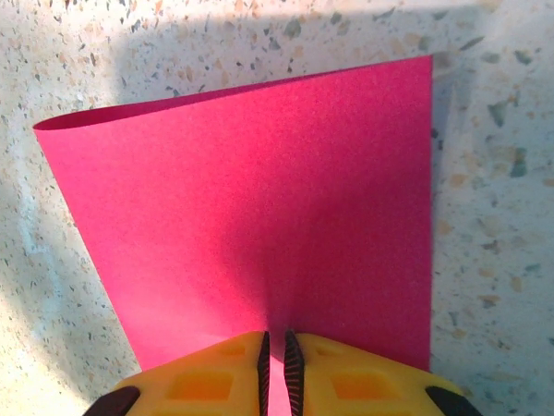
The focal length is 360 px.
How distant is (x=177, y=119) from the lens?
89 millimetres

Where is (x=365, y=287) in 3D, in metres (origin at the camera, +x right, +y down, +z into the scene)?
(0.019, 0.017, 0.078)

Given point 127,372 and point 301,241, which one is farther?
point 127,372

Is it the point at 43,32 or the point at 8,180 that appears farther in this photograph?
the point at 8,180

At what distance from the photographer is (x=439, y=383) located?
63 millimetres

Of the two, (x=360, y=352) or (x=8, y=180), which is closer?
(x=360, y=352)

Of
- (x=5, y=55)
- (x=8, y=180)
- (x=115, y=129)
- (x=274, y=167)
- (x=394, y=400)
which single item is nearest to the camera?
(x=394, y=400)

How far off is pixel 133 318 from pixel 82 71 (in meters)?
0.083

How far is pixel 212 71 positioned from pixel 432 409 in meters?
0.081

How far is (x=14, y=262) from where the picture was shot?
181mm

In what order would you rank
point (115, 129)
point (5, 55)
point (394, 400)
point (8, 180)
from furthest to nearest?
point (8, 180) → point (5, 55) → point (115, 129) → point (394, 400)

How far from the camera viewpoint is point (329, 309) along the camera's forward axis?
3.31 inches

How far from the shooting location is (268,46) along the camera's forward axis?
3.03 inches

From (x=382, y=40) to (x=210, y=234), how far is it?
0.197ft

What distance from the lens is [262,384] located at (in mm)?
76

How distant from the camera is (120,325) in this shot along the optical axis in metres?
0.138

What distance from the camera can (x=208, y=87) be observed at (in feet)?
0.289

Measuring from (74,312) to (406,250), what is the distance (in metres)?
0.149

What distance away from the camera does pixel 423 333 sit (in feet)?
0.243

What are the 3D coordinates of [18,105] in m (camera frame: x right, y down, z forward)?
(-0.101, -0.040, 0.141)

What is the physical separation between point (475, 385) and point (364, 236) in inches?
1.42

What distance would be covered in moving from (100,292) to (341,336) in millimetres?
102

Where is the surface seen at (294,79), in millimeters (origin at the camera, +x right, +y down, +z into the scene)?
(3, -26, 74)
